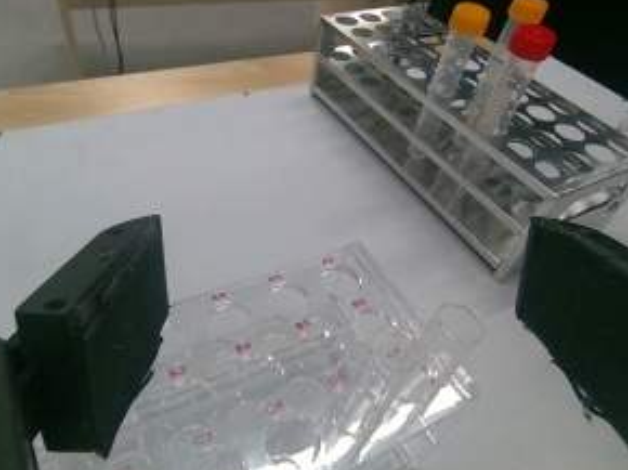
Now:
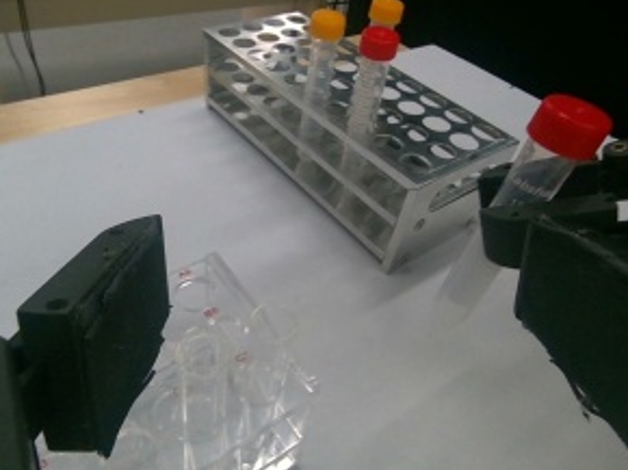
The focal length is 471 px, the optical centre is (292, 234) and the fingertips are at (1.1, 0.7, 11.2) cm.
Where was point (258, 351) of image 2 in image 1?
[412, 349]
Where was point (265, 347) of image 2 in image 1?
[420, 345]
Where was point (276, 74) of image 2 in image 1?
[396, 67]
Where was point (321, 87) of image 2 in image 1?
[448, 84]
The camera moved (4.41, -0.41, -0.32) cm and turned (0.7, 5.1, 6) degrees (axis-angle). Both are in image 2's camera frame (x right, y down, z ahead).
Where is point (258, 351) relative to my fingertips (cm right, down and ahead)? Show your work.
In image 1: (412, 349)
Lens distortion: small
With the camera's turn undone = (412, 349) rotated by (-0.7, -5.1, -6) degrees = (380, 342)
Shift in x = 380 - 258 = 122 px
Pixels from centre = 380 - 292 = 88 px
Depth = (focal length * move right - pixels from centre * move ahead) / shift = (471 * 4.41 - 88 * (-0.32)) / 122 = (2077.11 - (-28.16)) / 122 = 2105.27 / 122 = 17.3 cm
Right of the camera = (x - centre x) * depth / focal length = (258 - 292) * 17.3 / 471 = -1.2 cm
Down from the camera = (y - centre y) * depth / focal length = (351 - 234) * 17.3 / 471 = 4.3 cm
Offset = (right, down, depth) - fingertips = (-1.2, 4.3, 17.3) - (1.1, 0.7, 11.2) = (-2.3, 3.6, 6.1) cm
Between the fingers? no
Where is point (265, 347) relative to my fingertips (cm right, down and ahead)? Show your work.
In image 1: (420, 345)
Lens distortion: small
With the camera's turn undone = (420, 345) rotated by (-0.7, -5.1, -6) degrees = (387, 337)
Shift in x = 387 - 265 = 122 px
Pixels from centre = 387 - 292 = 95 px
Depth = (focal length * move right - pixels from centre * move ahead) / shift = (471 * 4.41 - 95 * (-0.32)) / 122 = (2077.11 - (-30.4)) / 122 = 2107.51 / 122 = 17.3 cm
Right of the camera = (x - centre x) * depth / focal length = (265 - 292) * 17.3 / 471 = -1.0 cm
Down from the camera = (y - centre y) * depth / focal length = (347 - 234) * 17.3 / 471 = 4.2 cm
Offset = (right, down, depth) - fingertips = (-1.0, 4.2, 17.3) - (1.1, 0.7, 11.2) = (-2.1, 3.5, 6.1) cm
Between the fingers? no
